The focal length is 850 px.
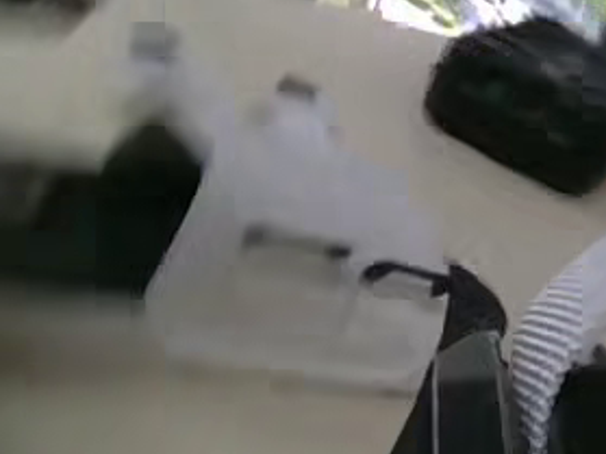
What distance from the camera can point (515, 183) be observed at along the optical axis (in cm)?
53.5

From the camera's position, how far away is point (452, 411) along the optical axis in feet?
0.24

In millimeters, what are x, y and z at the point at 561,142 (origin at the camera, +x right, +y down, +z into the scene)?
(153, -51, 499)

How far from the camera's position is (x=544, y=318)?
79 millimetres

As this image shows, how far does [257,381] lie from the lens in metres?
0.25

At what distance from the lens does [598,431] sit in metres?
0.07

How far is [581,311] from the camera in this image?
0.08m

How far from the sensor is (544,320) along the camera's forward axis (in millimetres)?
78

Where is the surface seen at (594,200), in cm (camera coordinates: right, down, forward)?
(19.5, -1.8, 55.8)

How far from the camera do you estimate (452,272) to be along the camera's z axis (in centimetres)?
26.7

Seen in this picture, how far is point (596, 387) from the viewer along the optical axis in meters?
0.07
